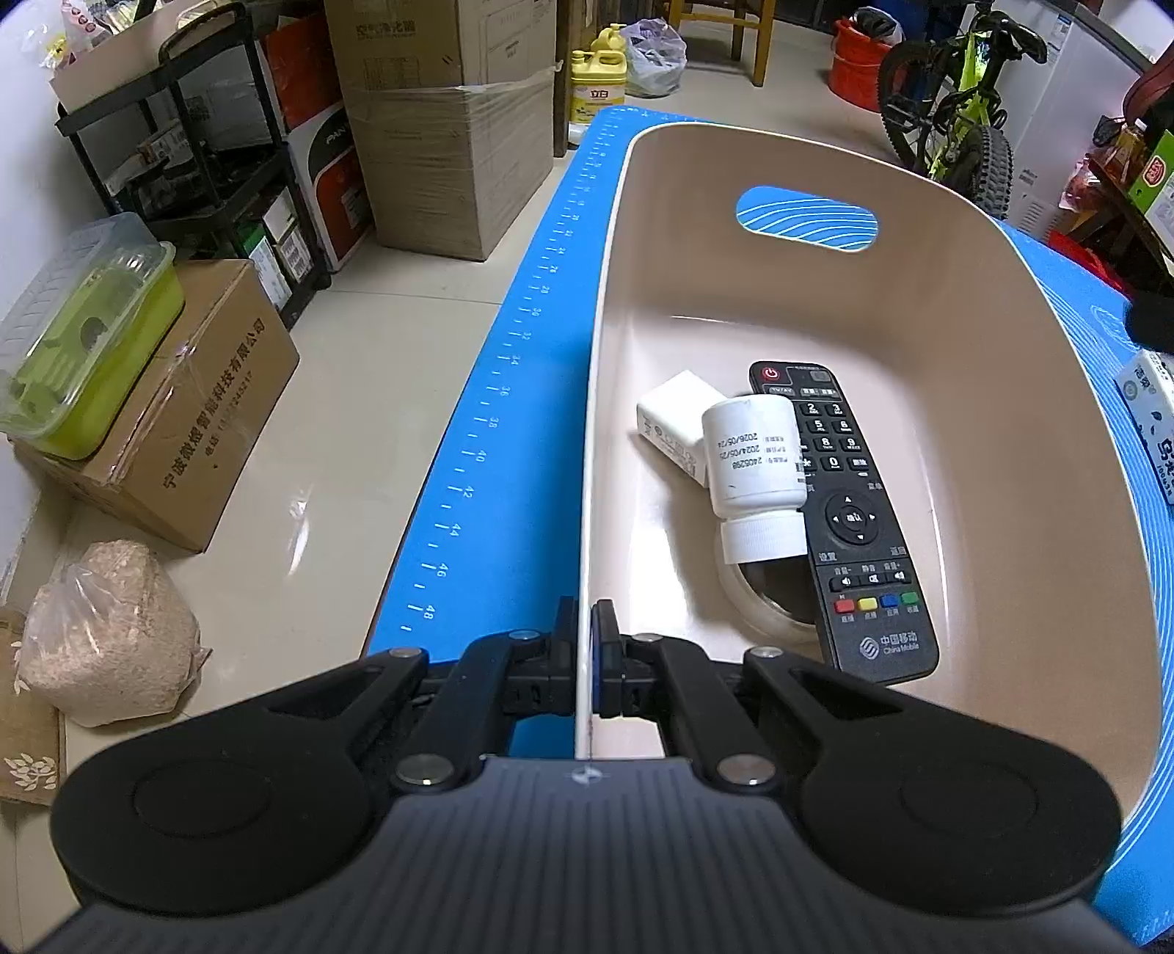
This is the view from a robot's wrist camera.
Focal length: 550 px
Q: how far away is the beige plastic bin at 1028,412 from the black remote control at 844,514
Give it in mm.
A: Approximately 111 mm
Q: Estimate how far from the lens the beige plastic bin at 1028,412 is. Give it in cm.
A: Approximately 19.4 cm
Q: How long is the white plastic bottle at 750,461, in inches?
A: Approximately 2.4 in
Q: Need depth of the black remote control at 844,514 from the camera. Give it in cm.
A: Approximately 20.9 cm
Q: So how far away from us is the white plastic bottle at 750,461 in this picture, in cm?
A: Approximately 19.4 cm
